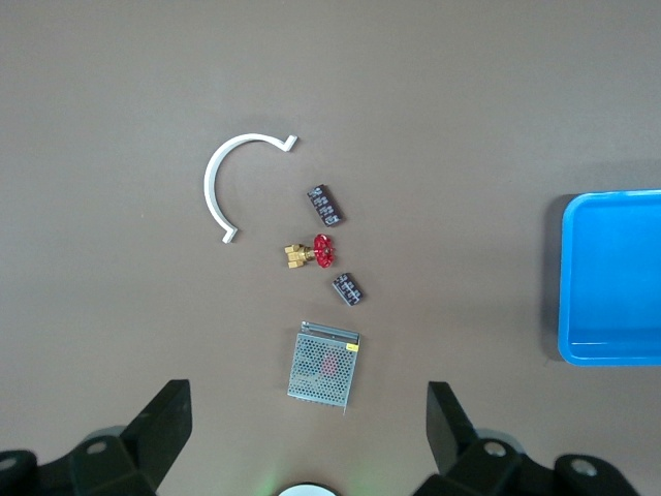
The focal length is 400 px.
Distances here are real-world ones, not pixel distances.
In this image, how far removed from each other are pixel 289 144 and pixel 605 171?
0.474 m

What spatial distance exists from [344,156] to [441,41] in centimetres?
21.7

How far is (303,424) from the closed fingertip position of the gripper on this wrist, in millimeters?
586

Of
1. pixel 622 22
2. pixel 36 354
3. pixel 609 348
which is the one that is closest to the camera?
pixel 622 22

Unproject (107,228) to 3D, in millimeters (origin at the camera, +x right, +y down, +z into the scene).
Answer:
(-383, -40, 674)

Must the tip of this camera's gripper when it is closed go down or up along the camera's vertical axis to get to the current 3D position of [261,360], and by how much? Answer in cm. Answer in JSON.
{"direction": "down", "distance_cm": 12.3}

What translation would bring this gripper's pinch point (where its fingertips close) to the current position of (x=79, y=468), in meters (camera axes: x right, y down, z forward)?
(-0.052, -0.010, -0.068)

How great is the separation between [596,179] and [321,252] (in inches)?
16.74

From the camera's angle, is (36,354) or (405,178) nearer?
(405,178)

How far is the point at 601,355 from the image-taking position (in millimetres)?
606

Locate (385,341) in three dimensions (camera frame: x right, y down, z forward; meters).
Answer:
(0.086, 0.147, 0.661)

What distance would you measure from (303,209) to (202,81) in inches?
9.95

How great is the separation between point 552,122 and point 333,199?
0.344 metres

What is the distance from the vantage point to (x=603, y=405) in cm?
64.5

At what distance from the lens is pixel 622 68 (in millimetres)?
567

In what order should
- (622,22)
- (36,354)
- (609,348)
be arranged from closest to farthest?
(622,22) → (609,348) → (36,354)

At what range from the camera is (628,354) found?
1.978 ft

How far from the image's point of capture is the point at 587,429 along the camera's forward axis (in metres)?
0.654

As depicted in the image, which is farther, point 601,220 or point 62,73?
point 62,73

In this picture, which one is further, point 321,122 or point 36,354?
point 36,354

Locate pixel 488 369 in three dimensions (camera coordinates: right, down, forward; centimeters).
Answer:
(25.3, 19.2, 65.4)

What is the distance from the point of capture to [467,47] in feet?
1.904

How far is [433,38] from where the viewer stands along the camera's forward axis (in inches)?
22.94

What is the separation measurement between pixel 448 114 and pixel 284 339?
44.4cm

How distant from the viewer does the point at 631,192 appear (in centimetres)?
56.3

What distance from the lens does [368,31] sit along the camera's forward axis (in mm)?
589

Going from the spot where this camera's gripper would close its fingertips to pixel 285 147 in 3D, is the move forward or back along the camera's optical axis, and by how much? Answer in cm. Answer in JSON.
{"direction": "forward", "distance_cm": 44.2}
